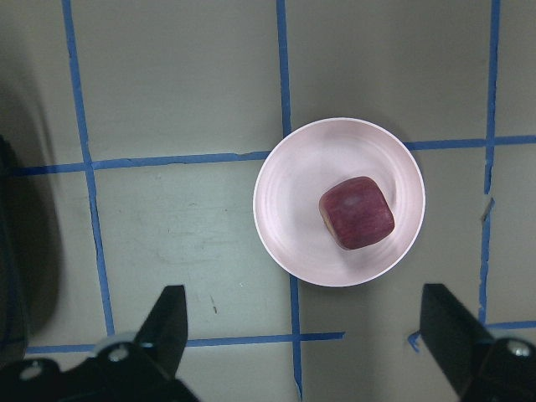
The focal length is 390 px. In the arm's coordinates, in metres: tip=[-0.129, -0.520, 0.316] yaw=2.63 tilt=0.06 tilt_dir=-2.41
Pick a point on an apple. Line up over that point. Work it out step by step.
Apple: at (356, 213)
Where the gripper would land: (285, 193)
Offset right in the picture ~ 0.069 m
Offset up in the picture ~ -0.013 m
Picture right, in the arm's axes = (cos(yaw), sin(yaw)) = (cos(2.63), sin(2.63)) = (-0.872, 0.490)
Picture up, in the arm's axes = (-sin(yaw), cos(yaw)) = (-0.490, -0.872)
Move = offset right * picture right + offset up * picture up = 0.069 * (-0.872, 0.490) + (-0.013) * (-0.490, -0.872) = (-0.054, 0.045) m
Target = tip + move = (-0.129, -0.520) + (-0.054, 0.045) = (-0.183, -0.475) m
Length of the move = sqrt((-0.054)**2 + 0.045**2) = 0.070 m
Lined up before moving (within 0.02 m)? 0.070 >= 0.02, so no
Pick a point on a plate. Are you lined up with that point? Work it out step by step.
Plate: at (330, 151)
Where the gripper would land: (285, 193)
Offset right in the picture ~ 0.052 m
Offset up in the picture ~ 0.049 m
Picture right, in the arm's axes = (cos(yaw), sin(yaw)) = (cos(2.63), sin(2.63)) = (-0.872, 0.490)
Picture up, in the arm's axes = (-sin(yaw), cos(yaw)) = (-0.490, -0.872)
Move = offset right * picture right + offset up * picture up = 0.052 * (-0.872, 0.490) + 0.049 * (-0.490, -0.872) = (-0.069, -0.017) m
Target = tip + move = (-0.129, -0.520) + (-0.069, -0.017) = (-0.198, -0.537) m
Length of the move = sqrt((-0.069)**2 + (-0.017)**2) = 0.071 m
Lined up (within 0.02 m)? 0.071 >= 0.02, so no
